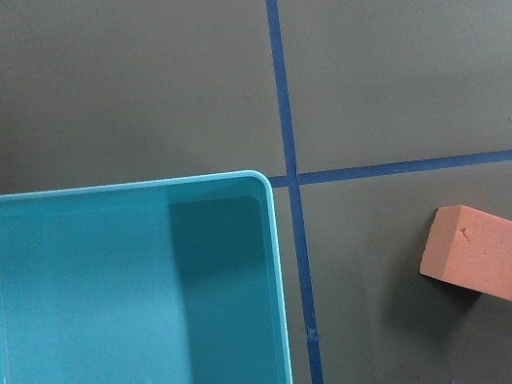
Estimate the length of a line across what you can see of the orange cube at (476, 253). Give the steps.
Actual size ≈ 5.9 cm
Endpoints: (467, 287), (488, 214)
Apparent size = √((488 − 467)² + (287 − 214)²) = 76 px
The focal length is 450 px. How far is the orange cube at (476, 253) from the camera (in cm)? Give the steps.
Depth = focal length × actual size / apparent size = 450 × 5.9 / 76 = 34.9 cm
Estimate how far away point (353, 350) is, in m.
0.397
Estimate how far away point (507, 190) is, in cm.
41.5
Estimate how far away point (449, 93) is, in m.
0.415
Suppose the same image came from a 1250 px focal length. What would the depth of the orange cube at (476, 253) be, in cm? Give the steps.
Depth = focal length × actual size / apparent size = 1250 × 5.9 / 76 = 97.0 cm
